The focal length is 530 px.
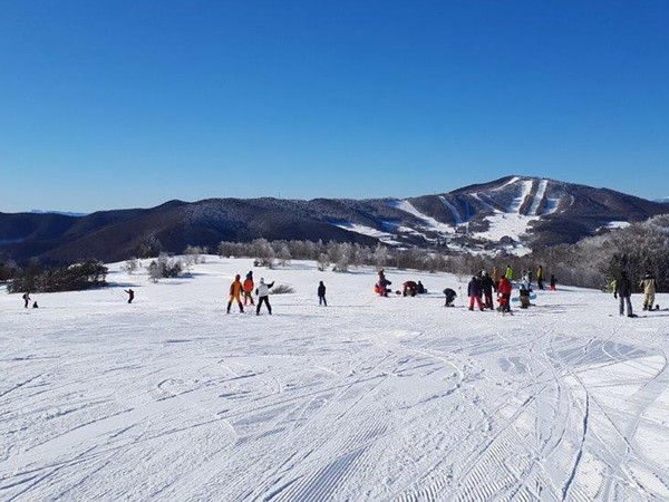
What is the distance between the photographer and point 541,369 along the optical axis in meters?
9.25

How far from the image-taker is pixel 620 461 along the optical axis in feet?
16.3

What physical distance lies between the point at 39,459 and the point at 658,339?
12.3m

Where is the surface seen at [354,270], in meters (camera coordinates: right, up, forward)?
(1.83, -1.80, 48.31)

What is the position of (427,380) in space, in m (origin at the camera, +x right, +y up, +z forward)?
(1.54, -2.14, 8.62)

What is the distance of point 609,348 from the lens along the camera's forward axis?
11.1 meters

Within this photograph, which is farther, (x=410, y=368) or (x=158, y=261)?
(x=158, y=261)

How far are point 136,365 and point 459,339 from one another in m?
7.37

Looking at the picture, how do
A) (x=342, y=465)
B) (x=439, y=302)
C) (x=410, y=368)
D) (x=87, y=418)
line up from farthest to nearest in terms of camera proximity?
(x=439, y=302), (x=410, y=368), (x=87, y=418), (x=342, y=465)

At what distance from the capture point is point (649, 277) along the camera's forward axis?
1767 centimetres

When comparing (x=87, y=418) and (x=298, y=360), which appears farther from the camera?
(x=298, y=360)

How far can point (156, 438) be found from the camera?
600 cm

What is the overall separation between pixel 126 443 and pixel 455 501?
3.58m

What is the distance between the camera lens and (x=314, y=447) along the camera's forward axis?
18.4ft

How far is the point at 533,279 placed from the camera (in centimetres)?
4584

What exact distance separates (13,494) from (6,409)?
313 centimetres

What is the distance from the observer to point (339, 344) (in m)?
12.6

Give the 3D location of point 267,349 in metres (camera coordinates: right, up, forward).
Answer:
(-1.50, -2.21, 11.98)

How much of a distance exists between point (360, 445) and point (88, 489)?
2568 mm

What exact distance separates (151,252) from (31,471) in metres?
65.6

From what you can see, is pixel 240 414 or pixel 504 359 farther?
pixel 504 359

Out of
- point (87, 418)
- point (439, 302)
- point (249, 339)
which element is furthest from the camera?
point (439, 302)

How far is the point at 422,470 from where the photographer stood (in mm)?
4960
